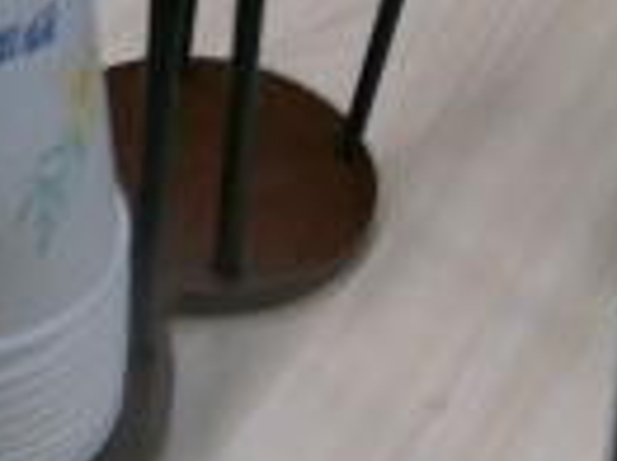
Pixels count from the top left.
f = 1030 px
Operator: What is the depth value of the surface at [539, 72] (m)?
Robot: Estimated at 0.388 m.
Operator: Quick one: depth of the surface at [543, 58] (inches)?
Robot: I'd say 15.6 in.
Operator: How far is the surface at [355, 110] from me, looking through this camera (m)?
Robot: Close to 0.307 m.
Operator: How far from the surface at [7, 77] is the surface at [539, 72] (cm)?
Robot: Around 27.1 cm, point to point.
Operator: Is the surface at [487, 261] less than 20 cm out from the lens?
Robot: Nope
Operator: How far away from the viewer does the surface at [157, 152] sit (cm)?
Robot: Maybe 20.7 cm.
